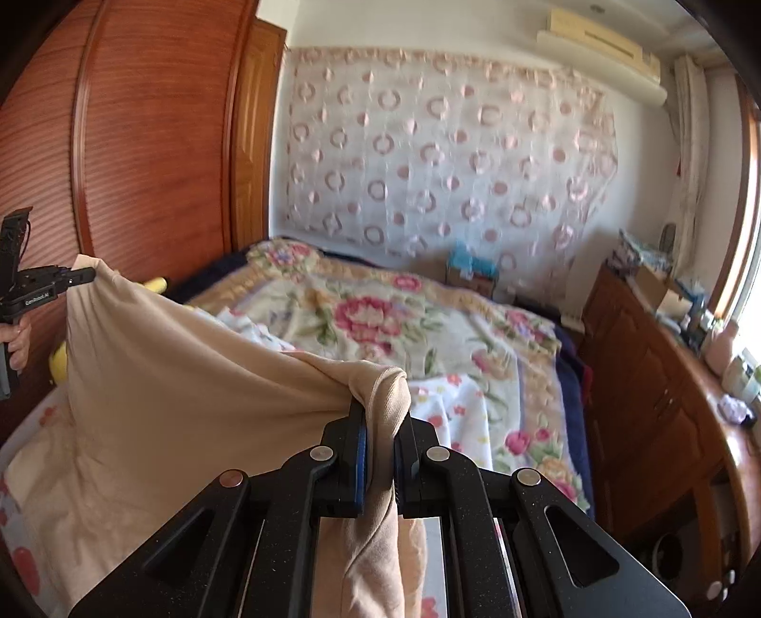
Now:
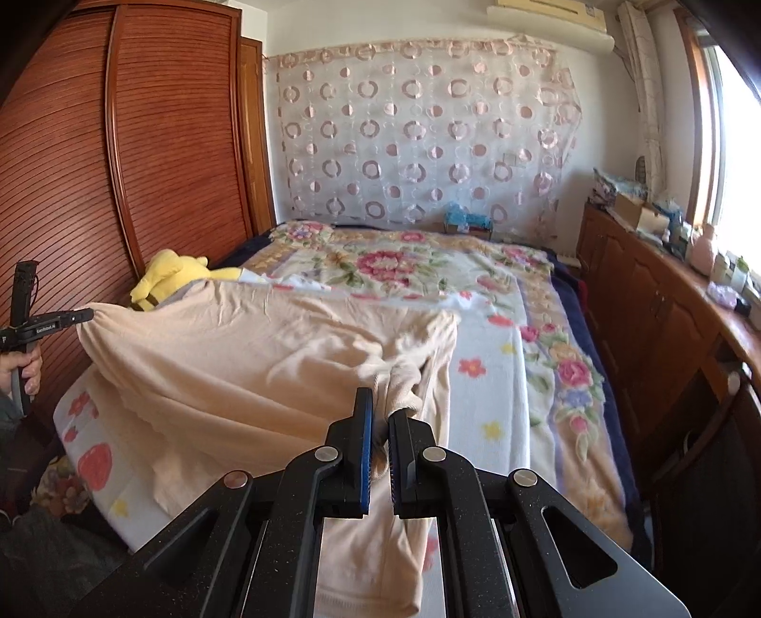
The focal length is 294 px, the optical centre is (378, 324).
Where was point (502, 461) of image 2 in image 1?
out of view
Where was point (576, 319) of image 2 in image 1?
[575, 420]
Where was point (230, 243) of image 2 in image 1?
[204, 256]
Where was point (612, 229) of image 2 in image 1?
[628, 302]
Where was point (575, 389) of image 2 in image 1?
hidden
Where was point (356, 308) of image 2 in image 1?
hidden
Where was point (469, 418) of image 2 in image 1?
out of view
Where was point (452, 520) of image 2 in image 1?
on the gripper
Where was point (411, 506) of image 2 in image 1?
on the gripper
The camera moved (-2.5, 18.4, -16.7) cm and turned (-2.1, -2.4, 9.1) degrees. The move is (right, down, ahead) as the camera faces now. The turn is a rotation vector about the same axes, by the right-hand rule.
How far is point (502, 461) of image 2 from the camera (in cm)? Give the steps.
Match in image 1: out of view, so can't triangulate
Depth ≈ 24.0 cm
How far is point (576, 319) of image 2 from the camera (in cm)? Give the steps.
Match in image 1: (575, 420)
Lens distortion: too large to triangulate
Depth ≈ 86.8 cm
